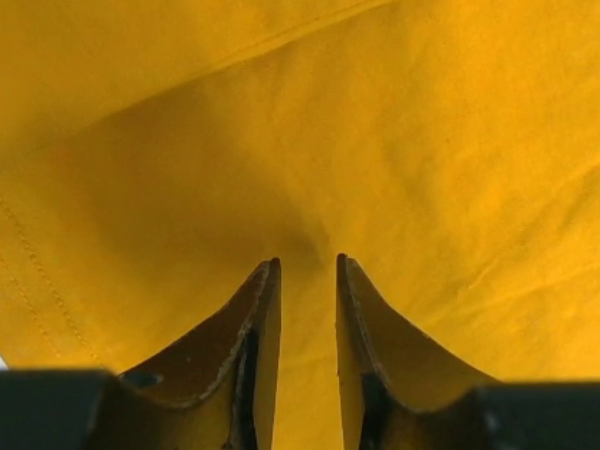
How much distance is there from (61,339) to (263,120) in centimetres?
8.3

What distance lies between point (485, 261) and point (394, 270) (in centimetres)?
2.8

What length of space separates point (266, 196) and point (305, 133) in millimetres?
20

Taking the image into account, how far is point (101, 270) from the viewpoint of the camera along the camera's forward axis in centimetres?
15.2

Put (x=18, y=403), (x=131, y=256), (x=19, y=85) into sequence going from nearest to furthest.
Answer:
(x=18, y=403), (x=19, y=85), (x=131, y=256)

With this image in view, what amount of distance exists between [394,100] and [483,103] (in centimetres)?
2.5

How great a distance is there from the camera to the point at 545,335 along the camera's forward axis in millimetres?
185

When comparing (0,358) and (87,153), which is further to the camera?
(0,358)

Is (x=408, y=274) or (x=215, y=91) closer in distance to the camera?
(x=215, y=91)

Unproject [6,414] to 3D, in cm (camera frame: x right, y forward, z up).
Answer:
(-1.7, 3.3, -1.1)

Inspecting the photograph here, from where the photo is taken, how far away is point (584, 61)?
14.7cm

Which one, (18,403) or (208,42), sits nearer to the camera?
(18,403)

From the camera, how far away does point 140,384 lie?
7.2 centimetres

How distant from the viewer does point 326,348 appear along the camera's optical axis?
0.173 metres

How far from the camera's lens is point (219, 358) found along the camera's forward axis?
8.5cm

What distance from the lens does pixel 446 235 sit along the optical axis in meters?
0.163

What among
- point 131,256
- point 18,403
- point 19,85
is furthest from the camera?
point 131,256

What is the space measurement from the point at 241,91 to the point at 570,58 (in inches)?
3.43

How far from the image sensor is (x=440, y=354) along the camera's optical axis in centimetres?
8.8

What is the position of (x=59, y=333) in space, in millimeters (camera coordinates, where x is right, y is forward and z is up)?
(-66, 158, -30)

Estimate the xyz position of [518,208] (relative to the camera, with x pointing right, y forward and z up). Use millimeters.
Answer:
(64, 163, 5)

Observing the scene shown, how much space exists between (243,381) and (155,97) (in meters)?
0.084

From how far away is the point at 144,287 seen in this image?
15.6 cm
